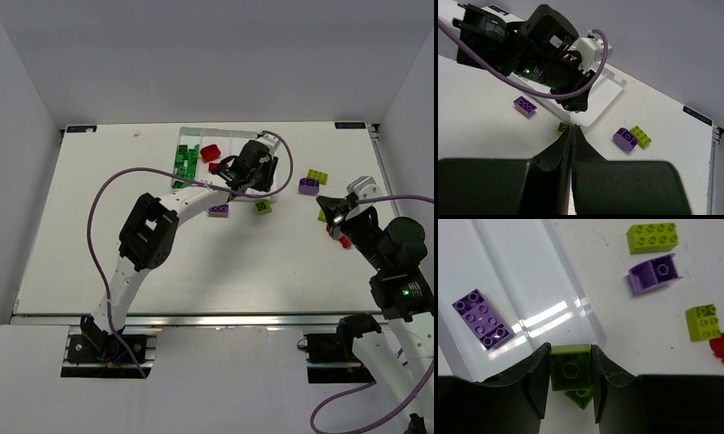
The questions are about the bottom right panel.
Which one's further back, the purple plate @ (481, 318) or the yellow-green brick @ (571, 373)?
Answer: The purple plate.
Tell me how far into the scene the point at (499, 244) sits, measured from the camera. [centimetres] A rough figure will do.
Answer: 22 cm.
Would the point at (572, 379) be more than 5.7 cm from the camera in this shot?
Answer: Yes.
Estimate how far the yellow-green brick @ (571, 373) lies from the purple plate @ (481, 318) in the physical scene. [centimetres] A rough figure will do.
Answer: 12 cm.
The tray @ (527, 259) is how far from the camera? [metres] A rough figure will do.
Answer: 0.22 m.
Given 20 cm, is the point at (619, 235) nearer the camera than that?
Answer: No.
